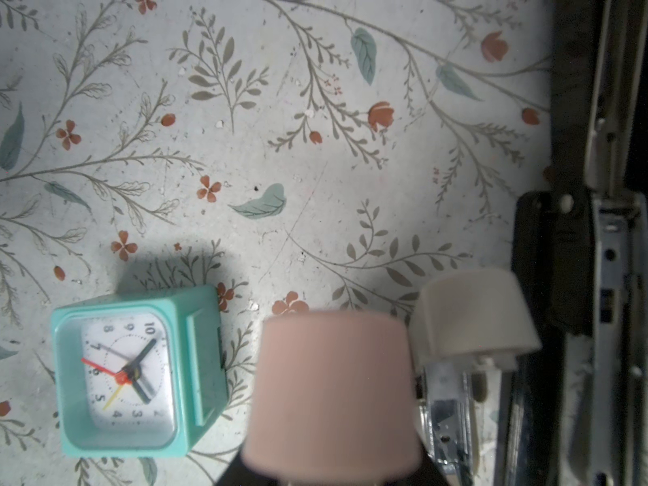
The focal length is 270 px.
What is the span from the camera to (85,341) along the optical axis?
0.127 m

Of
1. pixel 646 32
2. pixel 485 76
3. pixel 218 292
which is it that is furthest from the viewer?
pixel 218 292

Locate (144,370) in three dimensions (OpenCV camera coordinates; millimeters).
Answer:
(-77, 51, 121)

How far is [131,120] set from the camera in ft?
0.463

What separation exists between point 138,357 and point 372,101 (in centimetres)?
14.3

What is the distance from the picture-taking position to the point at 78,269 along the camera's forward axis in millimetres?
152

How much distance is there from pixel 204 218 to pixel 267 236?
3.4 centimetres

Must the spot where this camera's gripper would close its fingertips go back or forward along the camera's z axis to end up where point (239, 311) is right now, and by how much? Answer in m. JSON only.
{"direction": "forward", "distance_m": 0.041}

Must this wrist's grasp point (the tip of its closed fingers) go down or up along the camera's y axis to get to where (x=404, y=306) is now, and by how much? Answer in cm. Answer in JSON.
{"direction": "up", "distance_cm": 2.1}

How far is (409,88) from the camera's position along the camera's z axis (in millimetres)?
118

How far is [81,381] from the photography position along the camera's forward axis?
12.6cm

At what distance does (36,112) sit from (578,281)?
0.258 metres

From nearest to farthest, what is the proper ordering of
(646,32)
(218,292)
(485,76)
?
(646,32), (485,76), (218,292)

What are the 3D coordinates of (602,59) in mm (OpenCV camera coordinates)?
(89, -55, 82)

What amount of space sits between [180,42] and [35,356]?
0.178 m

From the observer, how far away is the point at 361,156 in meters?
0.123

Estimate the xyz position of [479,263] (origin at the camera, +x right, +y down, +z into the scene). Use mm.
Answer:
(69, 8, 117)

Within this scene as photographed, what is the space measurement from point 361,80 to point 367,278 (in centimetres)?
8.4

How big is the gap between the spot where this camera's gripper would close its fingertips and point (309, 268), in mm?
52

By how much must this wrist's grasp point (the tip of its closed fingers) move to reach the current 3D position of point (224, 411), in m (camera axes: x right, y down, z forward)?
(-0.052, 0.031, 0.046)

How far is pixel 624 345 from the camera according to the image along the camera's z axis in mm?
85

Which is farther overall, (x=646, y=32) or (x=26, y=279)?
(x=26, y=279)

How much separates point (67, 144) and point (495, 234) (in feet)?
0.714

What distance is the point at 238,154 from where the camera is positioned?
0.435 ft

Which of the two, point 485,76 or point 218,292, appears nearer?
point 485,76

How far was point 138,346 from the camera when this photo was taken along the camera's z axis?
12.2 centimetres

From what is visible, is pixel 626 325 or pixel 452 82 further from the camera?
pixel 452 82
